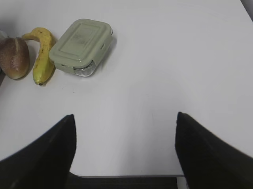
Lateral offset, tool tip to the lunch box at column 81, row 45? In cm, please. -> Left by 8.8 centimeters
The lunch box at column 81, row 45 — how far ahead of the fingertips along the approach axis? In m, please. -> Roughly 0.314 meters
